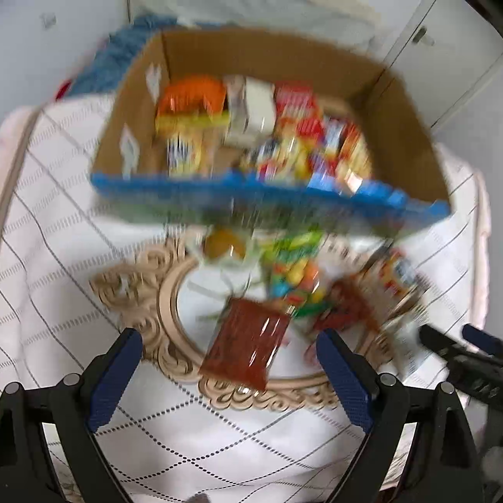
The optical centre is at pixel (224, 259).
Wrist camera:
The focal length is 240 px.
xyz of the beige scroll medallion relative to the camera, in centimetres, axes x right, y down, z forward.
[-6.1, 4.7, 22.6]

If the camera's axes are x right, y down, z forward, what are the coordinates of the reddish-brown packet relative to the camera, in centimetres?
[1.8, 7.7, 22.1]

